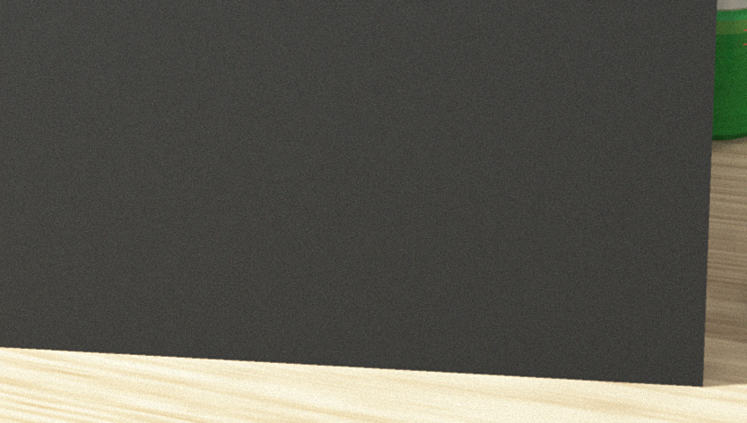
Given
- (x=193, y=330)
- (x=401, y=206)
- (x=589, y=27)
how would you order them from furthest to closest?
(x=193, y=330) > (x=401, y=206) > (x=589, y=27)

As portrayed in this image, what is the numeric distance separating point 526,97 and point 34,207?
0.26 m

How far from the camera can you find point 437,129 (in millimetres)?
742

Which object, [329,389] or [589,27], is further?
[329,389]

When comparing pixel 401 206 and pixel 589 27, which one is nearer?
pixel 589 27

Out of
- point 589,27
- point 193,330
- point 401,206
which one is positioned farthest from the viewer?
point 193,330

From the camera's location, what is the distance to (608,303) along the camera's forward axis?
0.76 m

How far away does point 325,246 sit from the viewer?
0.78 meters

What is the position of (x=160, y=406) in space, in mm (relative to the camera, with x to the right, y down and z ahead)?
(-104, 95, 779)

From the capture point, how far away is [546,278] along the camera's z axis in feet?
2.50

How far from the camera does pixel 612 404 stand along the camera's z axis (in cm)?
75.9

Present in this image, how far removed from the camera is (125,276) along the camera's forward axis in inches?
31.86

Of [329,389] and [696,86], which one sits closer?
[696,86]

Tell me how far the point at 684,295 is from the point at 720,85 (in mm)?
316

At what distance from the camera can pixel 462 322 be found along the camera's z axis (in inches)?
30.76

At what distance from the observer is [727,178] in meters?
1.00

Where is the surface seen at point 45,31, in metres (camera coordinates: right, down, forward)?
(-0.156, -0.086, 0.761)

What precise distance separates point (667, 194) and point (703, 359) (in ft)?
0.29

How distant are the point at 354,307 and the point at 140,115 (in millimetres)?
140

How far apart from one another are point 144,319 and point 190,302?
2.8cm

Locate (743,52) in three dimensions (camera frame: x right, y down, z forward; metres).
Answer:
(0.238, -0.102, 1.024)

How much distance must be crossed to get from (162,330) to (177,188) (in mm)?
81

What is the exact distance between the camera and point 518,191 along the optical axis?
746mm
